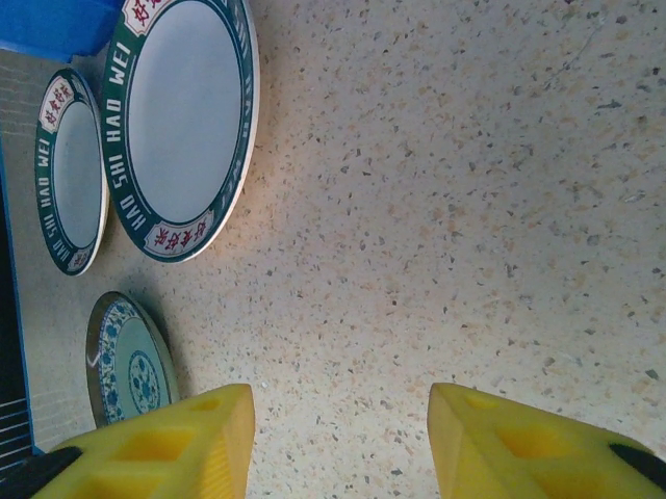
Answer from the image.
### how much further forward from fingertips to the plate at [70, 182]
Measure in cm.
31.1 centimetres.

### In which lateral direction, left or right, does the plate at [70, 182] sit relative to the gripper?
Left.

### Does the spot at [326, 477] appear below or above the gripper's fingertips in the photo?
Below.

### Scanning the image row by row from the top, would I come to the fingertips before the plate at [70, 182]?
No.

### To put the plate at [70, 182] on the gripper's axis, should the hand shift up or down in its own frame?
Down.

